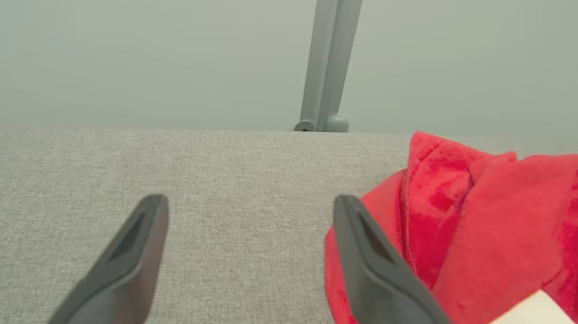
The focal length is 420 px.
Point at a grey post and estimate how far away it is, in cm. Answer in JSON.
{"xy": [332, 12], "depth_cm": 61.5}
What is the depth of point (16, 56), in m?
0.61
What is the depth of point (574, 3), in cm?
63.0
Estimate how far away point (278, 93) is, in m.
0.68
